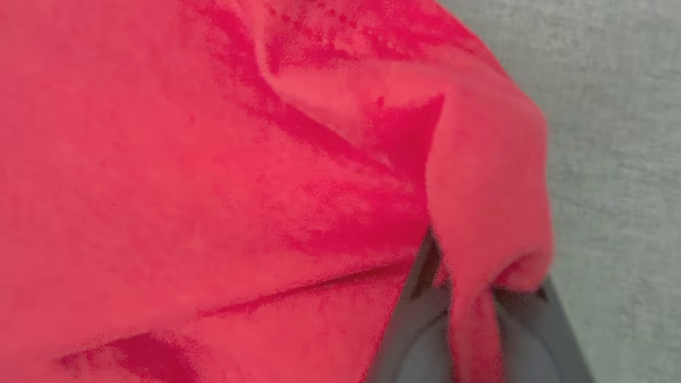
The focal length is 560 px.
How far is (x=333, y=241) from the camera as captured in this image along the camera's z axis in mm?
142

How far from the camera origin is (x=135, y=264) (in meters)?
0.15

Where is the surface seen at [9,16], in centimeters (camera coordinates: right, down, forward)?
(-8.8, -4.8, 17.0)

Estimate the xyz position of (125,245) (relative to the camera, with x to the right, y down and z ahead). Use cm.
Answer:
(-5.3, 1.3, 15.6)

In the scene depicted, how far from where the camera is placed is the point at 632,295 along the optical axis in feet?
0.43

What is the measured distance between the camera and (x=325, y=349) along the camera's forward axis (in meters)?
0.14

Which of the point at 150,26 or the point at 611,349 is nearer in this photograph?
the point at 611,349

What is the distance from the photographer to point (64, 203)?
16.0cm

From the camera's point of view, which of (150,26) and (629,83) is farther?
(150,26)

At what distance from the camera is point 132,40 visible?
0.534 ft

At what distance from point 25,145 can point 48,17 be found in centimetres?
3.5

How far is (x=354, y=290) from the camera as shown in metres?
0.14

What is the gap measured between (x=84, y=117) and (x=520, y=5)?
4.68 inches

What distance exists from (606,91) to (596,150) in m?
0.02

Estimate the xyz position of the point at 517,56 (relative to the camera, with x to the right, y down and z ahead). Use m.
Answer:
(0.046, -0.036, 0.140)

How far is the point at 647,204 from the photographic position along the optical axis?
13.2 centimetres

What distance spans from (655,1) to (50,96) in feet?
0.54

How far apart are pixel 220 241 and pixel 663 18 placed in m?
0.13

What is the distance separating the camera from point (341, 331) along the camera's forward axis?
0.459 feet

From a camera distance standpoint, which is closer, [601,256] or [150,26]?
[601,256]

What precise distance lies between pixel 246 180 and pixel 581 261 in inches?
3.50
